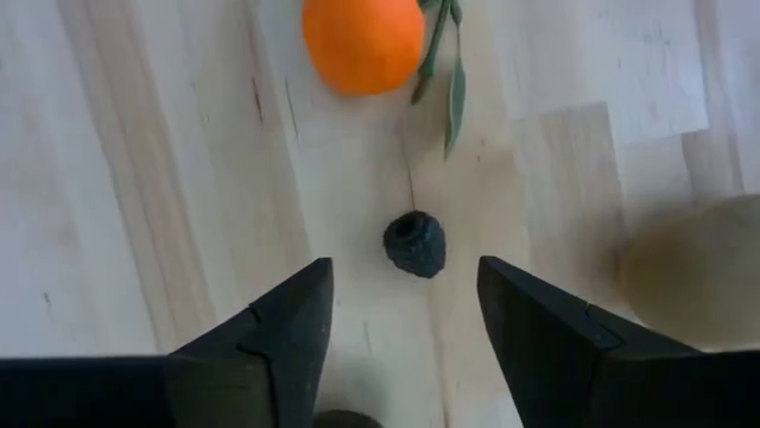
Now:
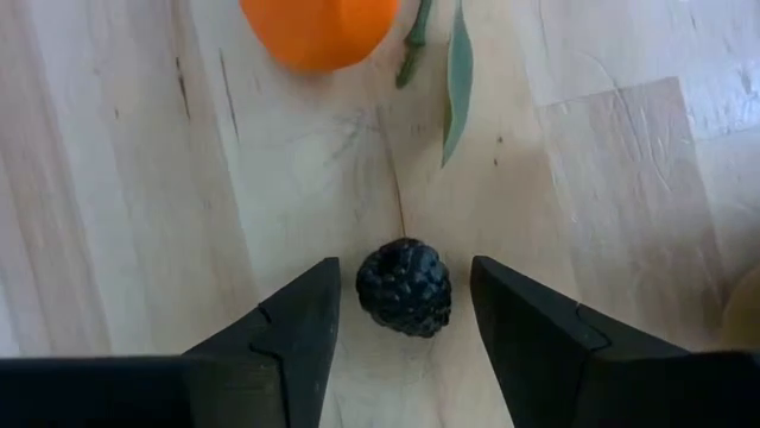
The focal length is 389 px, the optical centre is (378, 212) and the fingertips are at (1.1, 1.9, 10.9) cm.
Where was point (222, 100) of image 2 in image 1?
[286, 111]
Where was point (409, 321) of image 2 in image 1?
[417, 266]
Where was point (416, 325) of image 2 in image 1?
[422, 269]
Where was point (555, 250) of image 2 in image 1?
[516, 221]
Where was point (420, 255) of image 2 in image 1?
[428, 222]
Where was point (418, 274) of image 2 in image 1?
[426, 236]
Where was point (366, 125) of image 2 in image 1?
[389, 130]
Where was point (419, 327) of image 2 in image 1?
[425, 270]
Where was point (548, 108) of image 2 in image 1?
[518, 121]
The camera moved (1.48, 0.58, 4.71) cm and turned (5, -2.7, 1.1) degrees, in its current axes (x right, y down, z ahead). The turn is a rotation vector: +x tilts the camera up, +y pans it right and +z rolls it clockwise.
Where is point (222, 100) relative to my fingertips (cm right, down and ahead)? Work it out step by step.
In image 1: (286, 111)
Lens distortion: small
With the camera's turn undone = (286, 111) rotated by (-5, 2.7, -1.1) degrees = (305, 149)
Shift in x = 305 - 222 = 83 px
Pixels from centre = 305 - 378 = -73 px
Depth = (focal length * move right - pixels from centre * move ahead) / shift = (389 * 1.48 - (-73) * 4.71) / 83 = (575.72 - (-343.83)) / 83 = 919.55 / 83 = 11.1 cm
Right of the camera = (x - centre x) * depth / focal length = (222 - 378) * 11.1 / 389 = -4.5 cm
Down from the camera = (y - centre y) * depth / focal length = (100 - 212) * 11.1 / 389 = -3.2 cm
Offset = (right, down, depth) - fingertips = (-4.5, -3.2, 11.1) - (1.1, 1.9, 10.9) = (-5.6, -5.1, 0.2) cm
Would closing now pinch that exact spot? no
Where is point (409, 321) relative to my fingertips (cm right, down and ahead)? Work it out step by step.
In image 1: (417, 266)
Lens distortion: small
With the camera's turn undone = (417, 266) rotated by (-5, 2.7, -1.1) degrees = (438, 301)
Shift in x = 438 - 409 = 29 px
Pixels from centre = 438 - 378 = 60 px
Depth = (focal length * move right - pixels from centre * move ahead) / shift = (389 * 1.48 - 60 * 4.71) / 29 = (575.72 - 282.6) / 29 = 293.12 / 29 = 10.1 cm
Right of the camera = (x - centre x) * depth / focal length = (409 - 378) * 10.1 / 389 = 0.8 cm
Down from the camera = (y - centre y) * depth / focal length = (321 - 212) * 10.1 / 389 = 2.8 cm
Offset = (right, down, depth) - fingertips = (0.8, 2.8, 10.1) - (1.1, 1.9, 10.9) = (-0.3, 0.9, -0.8) cm
Would closing now pinch that exact spot? yes
